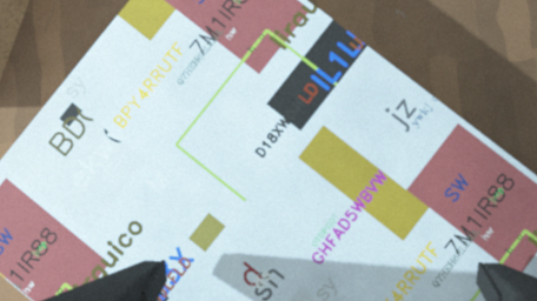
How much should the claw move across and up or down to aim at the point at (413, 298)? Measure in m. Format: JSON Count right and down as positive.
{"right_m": 0.033, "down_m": 0.015}
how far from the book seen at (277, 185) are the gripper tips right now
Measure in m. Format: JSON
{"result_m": 0.034}
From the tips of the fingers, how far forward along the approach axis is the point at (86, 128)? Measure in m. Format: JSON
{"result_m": 0.025}
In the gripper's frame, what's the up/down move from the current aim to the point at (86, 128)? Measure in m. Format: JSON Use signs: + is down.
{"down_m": -0.042}
